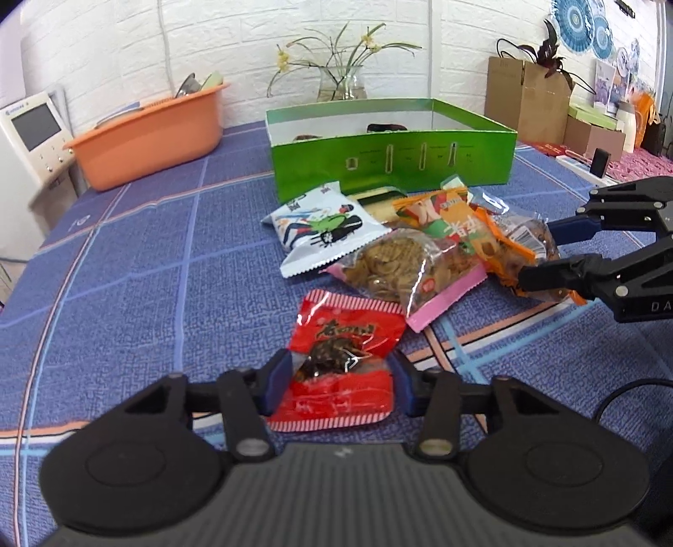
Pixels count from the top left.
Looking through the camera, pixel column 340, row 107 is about 42.8 cm away.
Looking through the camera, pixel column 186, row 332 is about 19.1 cm away.
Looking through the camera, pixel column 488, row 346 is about 17.5 cm away.
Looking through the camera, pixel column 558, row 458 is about 4.7 cm away.
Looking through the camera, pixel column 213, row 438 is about 13.6 cm away.
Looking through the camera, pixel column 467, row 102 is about 79.5 cm away.
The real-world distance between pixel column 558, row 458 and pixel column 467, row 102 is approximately 99.9 cm.
